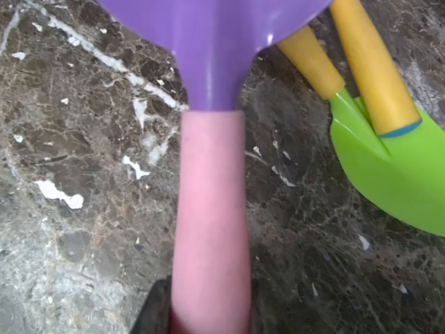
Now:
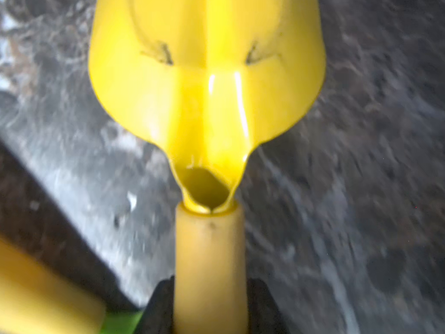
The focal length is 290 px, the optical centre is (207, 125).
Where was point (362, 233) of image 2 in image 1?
[432, 87]
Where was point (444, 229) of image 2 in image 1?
out of view
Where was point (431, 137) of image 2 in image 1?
out of view
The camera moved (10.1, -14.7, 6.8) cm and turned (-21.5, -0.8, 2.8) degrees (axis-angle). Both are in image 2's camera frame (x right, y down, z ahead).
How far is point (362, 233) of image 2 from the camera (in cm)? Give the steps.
Same point in image 1: (432, 87)
Lens distortion: small, but non-square pixels can throw off triangulation
Estimated depth ≈ 11.3 cm
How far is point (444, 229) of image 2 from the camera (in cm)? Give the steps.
Same point in image 1: out of view, so can't triangulate
Estimated depth ≈ 11.5 cm
